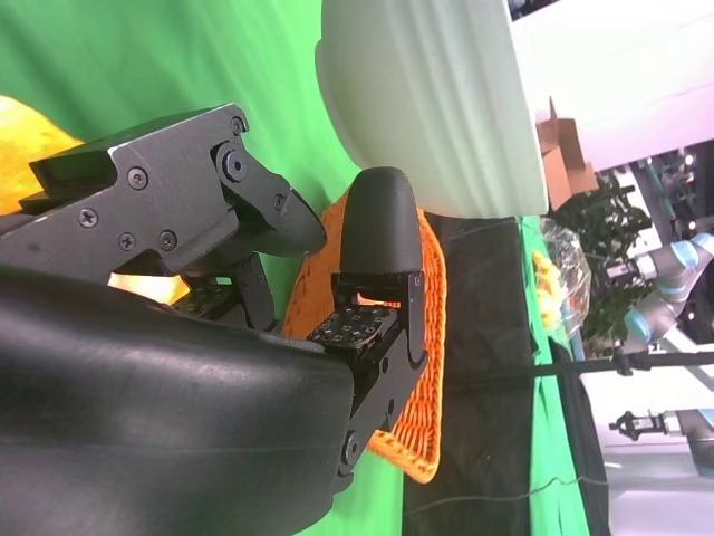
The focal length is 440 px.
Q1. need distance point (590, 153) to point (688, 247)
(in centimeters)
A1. 176.8 centimeters

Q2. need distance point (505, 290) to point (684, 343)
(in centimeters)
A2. 79.4 centimeters

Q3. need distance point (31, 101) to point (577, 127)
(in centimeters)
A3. 284.3 centimeters

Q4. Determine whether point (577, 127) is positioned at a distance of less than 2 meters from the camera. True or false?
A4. False

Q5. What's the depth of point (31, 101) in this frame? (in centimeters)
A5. 23.5 centimeters

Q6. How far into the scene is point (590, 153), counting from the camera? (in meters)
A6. 2.687 meters

